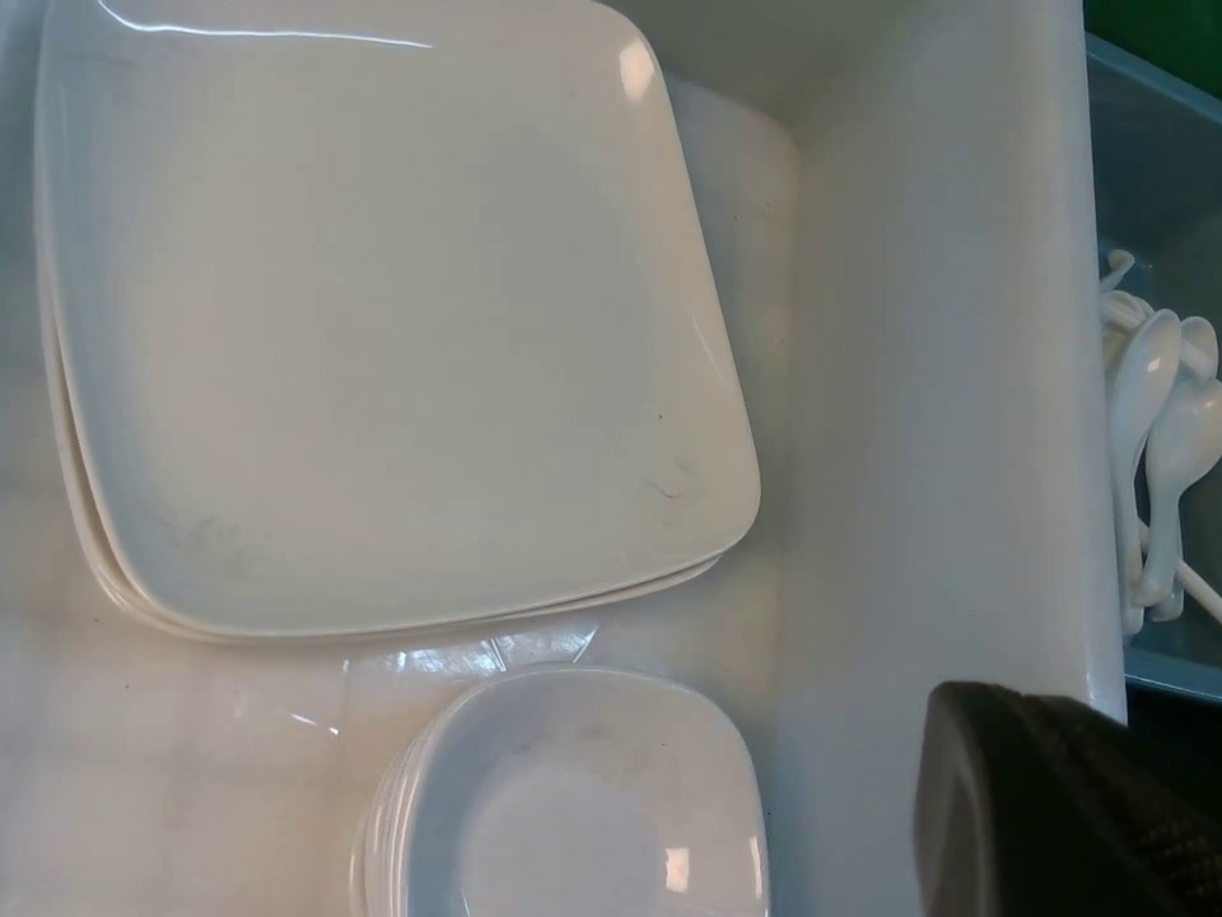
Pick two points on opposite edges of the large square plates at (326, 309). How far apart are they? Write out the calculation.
Physical span ~ 24.3 cm
Edges: (45, 328), (713, 285)
Span in pixels = sqrt((713 - 45)**2 + (328 - 285)**2) = 669 px
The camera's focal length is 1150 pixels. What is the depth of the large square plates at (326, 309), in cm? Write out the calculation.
Distance = focal length * physical span / span in pixels = 1150 * 24.3 / 669 = 41.8 cm
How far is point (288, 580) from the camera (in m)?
0.362
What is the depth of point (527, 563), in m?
0.404
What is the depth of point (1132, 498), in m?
0.539
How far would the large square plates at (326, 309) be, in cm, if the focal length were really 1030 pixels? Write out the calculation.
Distance = focal length * physical span / span in pixels = 1030 * 24.3 / 669 = 37.4 cm
